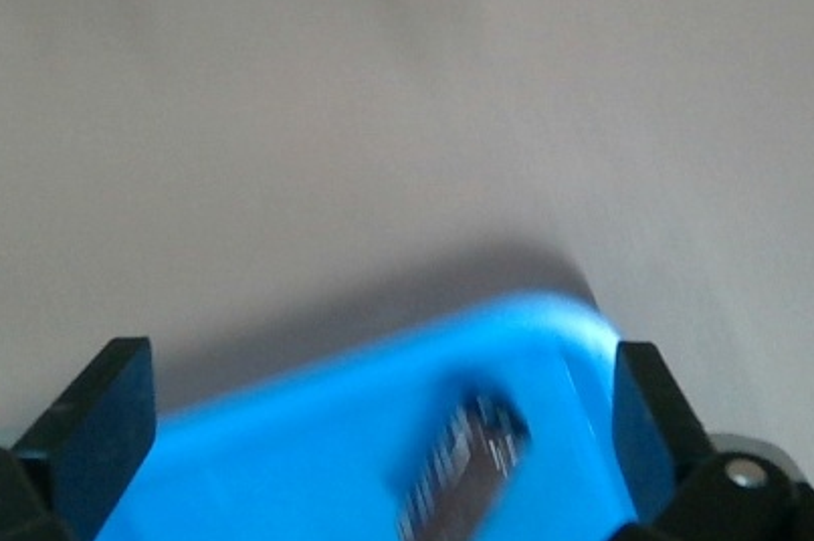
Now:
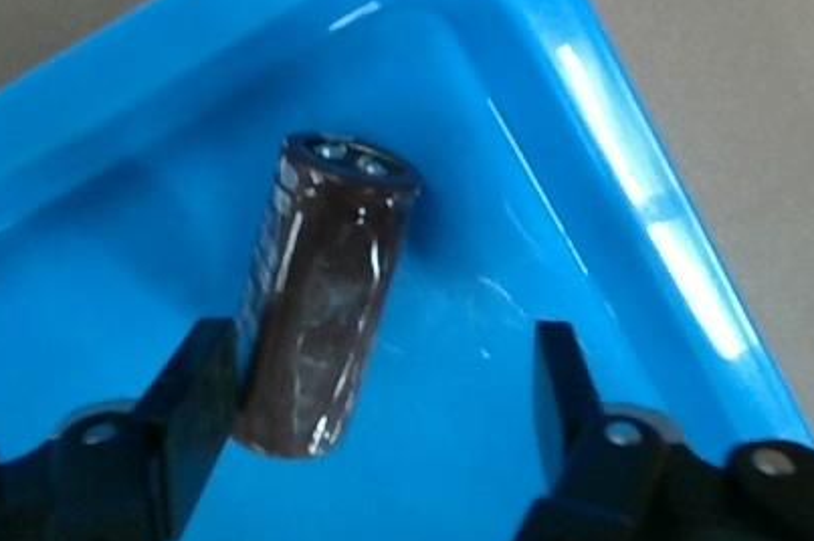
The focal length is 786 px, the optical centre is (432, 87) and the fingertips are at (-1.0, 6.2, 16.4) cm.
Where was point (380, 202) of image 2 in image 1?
[507, 438]
